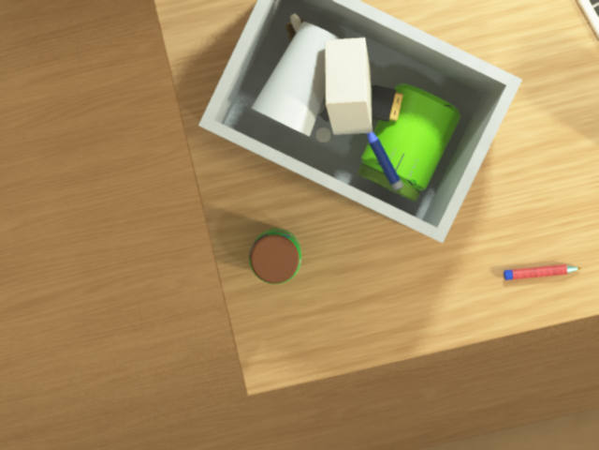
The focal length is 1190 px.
From the viewpoint of this photo, the jar at x=275, y=256 is 4.5ft away.
When point x=118, y=178 and the box at x=348, y=86 are compared by camera distance, the farther is point x=118, y=178.
Looking through the camera, point x=325, y=181 is about 4.3ft away.
The distance between the camera and point x=201, y=271 comes out to 8.0ft.
In this image, the depth of the marker at x=385, y=161 is roughly 4.5ft.
Between point x=542, y=380 and point x=320, y=22, the lens is nearest to point x=320, y=22.
